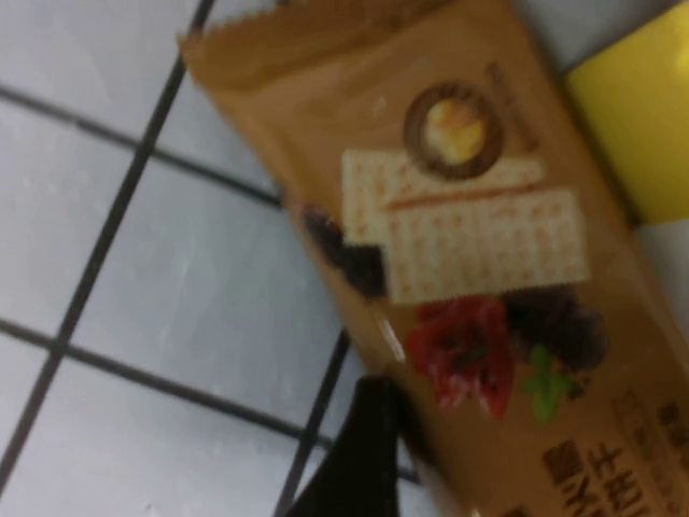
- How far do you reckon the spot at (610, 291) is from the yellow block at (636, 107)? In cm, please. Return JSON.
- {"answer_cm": 3.9}
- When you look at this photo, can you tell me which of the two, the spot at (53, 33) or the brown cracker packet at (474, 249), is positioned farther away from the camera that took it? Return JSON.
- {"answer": "spot at (53, 33)"}
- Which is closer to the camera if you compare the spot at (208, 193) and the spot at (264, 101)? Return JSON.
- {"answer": "spot at (264, 101)"}
